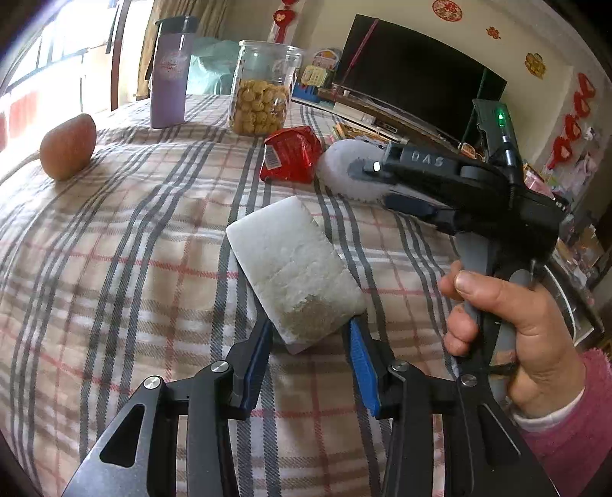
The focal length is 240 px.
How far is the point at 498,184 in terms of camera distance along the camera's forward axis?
0.091m

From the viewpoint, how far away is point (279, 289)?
116 millimetres

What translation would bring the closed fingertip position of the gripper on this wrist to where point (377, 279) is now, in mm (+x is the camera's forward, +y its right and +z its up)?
(39, 50, 23)

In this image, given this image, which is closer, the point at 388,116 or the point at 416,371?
the point at 416,371

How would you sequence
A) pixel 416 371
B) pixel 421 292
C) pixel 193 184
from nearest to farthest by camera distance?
1. pixel 416 371
2. pixel 421 292
3. pixel 193 184

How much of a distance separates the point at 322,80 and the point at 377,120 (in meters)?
0.563

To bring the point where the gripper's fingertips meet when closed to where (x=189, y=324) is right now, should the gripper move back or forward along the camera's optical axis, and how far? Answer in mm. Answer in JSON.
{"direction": "back", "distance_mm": 19}

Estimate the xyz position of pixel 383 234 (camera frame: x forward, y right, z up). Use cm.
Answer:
(20.8, 6.7, 2.5)

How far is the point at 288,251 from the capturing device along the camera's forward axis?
126 millimetres

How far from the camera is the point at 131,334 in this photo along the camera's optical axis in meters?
0.096

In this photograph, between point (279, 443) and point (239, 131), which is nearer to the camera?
point (279, 443)

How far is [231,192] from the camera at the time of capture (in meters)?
0.195

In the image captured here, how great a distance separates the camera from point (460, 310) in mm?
132

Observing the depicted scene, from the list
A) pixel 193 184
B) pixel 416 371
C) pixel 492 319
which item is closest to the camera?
pixel 416 371

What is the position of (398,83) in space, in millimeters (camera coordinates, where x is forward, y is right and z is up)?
(1232, 631, 1278)

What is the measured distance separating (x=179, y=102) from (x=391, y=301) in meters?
0.398

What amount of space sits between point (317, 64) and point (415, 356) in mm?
2172

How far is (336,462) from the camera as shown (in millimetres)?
86

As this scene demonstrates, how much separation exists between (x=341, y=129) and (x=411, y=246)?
0.239 meters

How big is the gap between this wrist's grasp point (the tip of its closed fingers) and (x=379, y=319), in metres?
0.049

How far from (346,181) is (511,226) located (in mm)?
144

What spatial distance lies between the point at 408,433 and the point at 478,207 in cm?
12.1

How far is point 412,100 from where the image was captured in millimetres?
1269

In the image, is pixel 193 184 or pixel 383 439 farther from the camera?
pixel 193 184

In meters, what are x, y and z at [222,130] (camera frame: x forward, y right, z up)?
(0.294, -0.130, 0.198)

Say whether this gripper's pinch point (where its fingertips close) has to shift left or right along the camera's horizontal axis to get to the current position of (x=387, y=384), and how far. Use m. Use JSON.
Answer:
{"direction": "right", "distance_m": 0.027}

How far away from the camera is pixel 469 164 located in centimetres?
10.2
